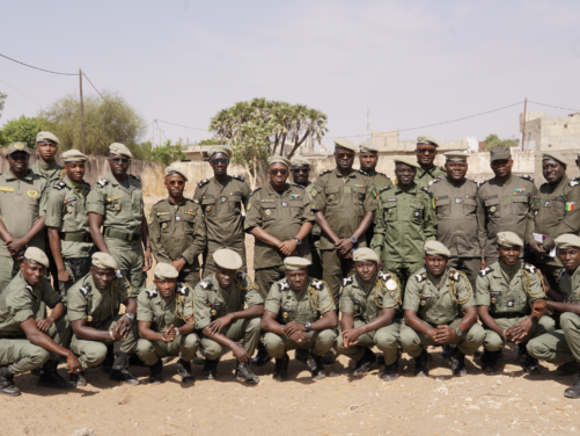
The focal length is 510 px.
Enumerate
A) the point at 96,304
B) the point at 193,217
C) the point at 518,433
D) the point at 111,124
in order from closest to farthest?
the point at 518,433, the point at 96,304, the point at 193,217, the point at 111,124

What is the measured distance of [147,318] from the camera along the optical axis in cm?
533

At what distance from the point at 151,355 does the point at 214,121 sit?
1196 inches

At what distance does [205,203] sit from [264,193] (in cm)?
75

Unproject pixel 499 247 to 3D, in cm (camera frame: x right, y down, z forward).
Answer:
(227, 32, 560)

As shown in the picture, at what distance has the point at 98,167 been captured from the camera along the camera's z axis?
2242cm

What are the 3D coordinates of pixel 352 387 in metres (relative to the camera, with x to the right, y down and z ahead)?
(0.63, 1.72, 5.22)

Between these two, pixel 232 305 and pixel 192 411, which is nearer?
pixel 192 411

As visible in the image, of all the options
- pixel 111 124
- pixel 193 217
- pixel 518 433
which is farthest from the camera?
pixel 111 124

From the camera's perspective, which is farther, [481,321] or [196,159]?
[196,159]

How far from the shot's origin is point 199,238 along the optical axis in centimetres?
616

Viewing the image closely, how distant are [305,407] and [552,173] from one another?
3.86m

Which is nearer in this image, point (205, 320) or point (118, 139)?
point (205, 320)

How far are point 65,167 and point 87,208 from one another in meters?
0.74

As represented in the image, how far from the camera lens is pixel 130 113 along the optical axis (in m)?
38.6

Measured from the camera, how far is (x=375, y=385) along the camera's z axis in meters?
5.25

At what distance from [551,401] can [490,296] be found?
4.04 feet

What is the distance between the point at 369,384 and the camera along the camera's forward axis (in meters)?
5.29

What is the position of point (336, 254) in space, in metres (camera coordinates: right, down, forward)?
(0.57, 0.45, 6.31)

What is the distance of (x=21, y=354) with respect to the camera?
16.1ft

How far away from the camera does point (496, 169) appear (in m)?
6.05

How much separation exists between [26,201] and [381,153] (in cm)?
2758

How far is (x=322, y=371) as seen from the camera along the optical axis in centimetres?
560
